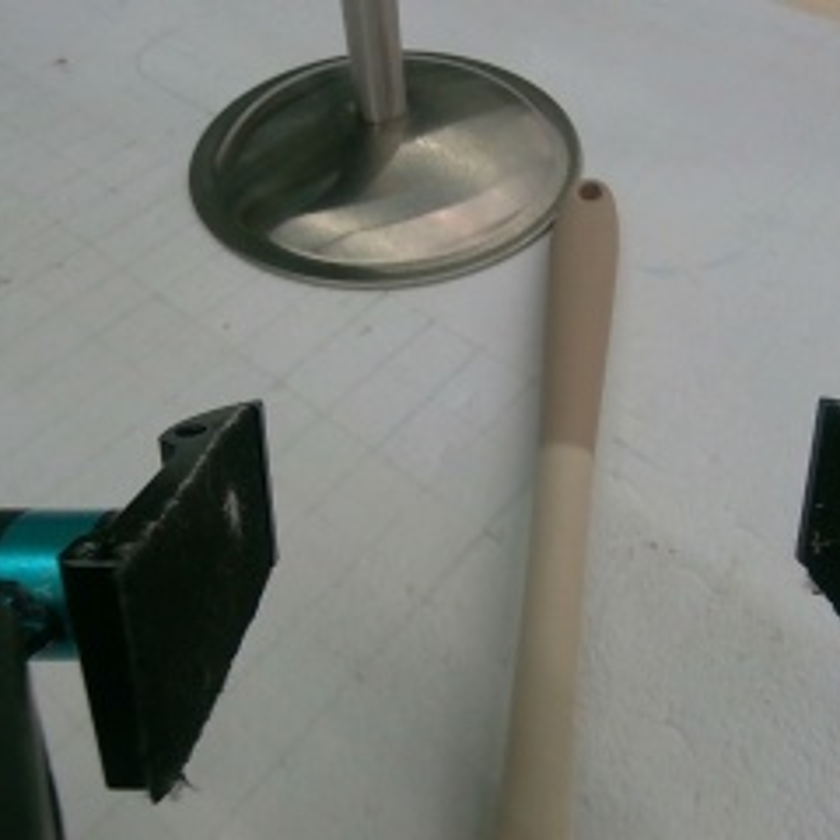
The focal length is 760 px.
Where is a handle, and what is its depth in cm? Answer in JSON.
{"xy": [586, 239], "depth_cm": 24.8}
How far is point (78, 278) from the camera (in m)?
0.253
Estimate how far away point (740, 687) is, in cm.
17.0
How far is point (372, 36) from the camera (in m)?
0.249
